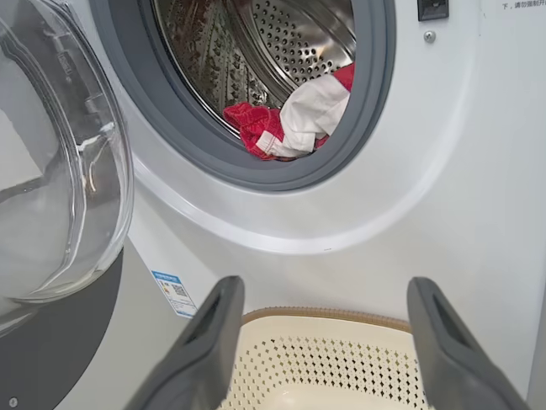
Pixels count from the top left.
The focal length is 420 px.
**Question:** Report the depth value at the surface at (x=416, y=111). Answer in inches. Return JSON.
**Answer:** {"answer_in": 13.7}

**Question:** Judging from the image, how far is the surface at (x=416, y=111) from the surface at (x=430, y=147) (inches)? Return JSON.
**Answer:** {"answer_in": 1.3}

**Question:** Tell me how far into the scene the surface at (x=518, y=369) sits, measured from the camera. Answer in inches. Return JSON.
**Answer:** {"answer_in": 16.1}

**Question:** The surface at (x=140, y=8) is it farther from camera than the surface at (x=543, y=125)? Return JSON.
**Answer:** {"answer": true}

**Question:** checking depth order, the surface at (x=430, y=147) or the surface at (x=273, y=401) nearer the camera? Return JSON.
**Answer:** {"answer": "surface at (x=430, y=147)"}

